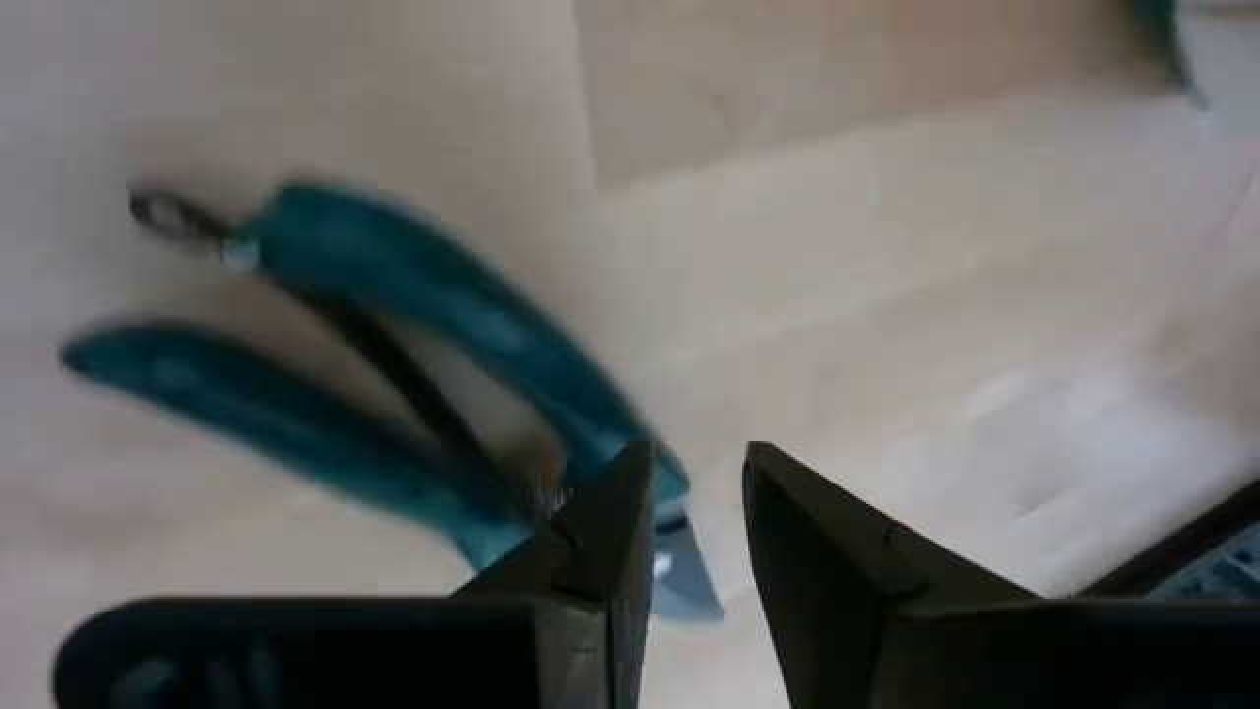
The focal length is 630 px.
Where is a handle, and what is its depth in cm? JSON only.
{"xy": [172, 363], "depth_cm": 9.5}
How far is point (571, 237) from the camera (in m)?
0.13
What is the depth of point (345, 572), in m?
0.14
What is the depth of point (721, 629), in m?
0.23
